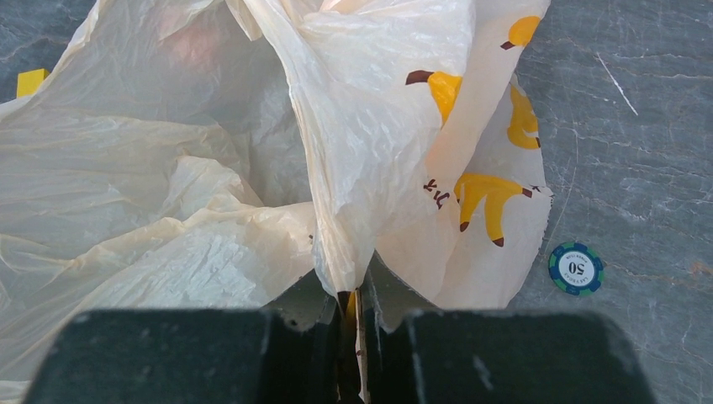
Q1. Which vertical edge of the picture, right or left, is nearest to the poker chip located at (575, 261)?
A1. Right

Q2. To blur out the part of the plastic bag located at (244, 135) for privacy, which half of the image should I blur, left or right?
A2. Left

Q3. Which way should the camera pan to push the poker chip located at (575, 261) out of the frame as quickly as possible: right or left?
A3. Left

